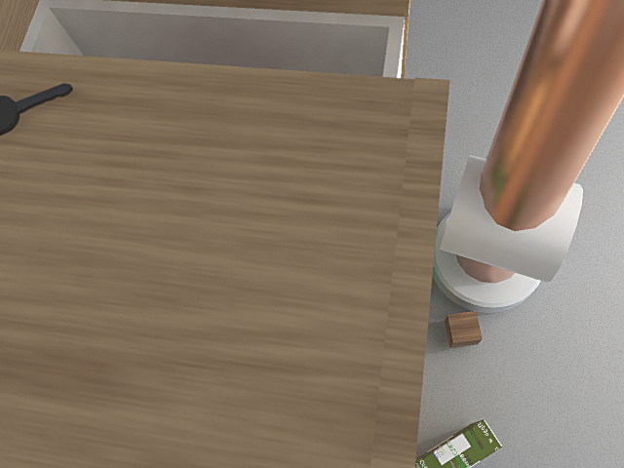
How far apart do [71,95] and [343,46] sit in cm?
16.4

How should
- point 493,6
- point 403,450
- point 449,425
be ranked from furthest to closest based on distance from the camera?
point 493,6 > point 449,425 > point 403,450

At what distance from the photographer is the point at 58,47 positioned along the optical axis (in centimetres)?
38.7

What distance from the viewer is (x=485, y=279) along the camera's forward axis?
649 millimetres

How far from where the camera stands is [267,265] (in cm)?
25.0

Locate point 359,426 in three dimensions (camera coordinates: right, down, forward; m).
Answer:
(0.018, 0.074, 0.223)

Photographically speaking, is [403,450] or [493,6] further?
[493,6]

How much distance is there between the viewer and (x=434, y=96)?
0.889 ft

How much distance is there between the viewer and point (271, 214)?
0.259m

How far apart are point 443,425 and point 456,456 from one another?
0.092 metres

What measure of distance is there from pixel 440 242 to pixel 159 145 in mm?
465

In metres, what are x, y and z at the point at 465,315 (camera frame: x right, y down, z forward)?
(0.172, 0.091, 0.651)

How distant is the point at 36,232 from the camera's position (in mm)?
267

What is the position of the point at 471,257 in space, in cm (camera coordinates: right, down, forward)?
(15.8, 2.4, 57.8)

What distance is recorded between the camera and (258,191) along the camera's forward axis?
0.263 metres

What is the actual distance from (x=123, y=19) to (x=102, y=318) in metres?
0.214

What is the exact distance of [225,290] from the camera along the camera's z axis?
248 millimetres

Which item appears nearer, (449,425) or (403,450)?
(403,450)

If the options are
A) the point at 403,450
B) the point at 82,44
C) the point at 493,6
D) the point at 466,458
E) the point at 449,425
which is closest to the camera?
the point at 403,450

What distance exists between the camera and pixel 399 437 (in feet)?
0.722

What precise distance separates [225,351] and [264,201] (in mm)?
68

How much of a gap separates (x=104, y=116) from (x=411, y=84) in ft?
0.493
